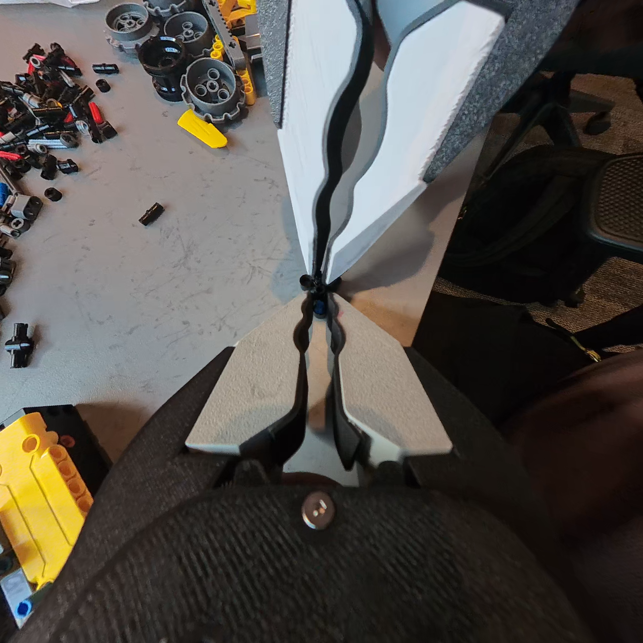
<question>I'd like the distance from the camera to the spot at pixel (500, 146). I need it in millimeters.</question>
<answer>It's 990 millimeters away.</answer>
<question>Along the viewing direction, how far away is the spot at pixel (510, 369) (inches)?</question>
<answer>I'd estimate 9.3 inches.</answer>
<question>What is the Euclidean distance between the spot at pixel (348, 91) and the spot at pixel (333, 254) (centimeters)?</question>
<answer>I'd say 5.8 centimeters.</answer>
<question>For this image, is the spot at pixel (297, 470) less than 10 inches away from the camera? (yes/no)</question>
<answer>Yes.</answer>
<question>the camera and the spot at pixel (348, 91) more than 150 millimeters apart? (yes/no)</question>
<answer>No.</answer>
